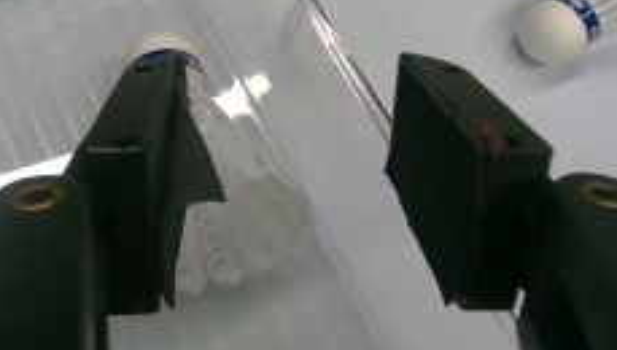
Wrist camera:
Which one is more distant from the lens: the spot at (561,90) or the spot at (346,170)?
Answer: The spot at (561,90)
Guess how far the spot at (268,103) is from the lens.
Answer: 21.2 cm
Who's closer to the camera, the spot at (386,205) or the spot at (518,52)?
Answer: The spot at (386,205)
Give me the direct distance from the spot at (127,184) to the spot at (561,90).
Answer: 20.7 cm
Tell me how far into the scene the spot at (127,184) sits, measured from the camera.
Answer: 8.0 cm
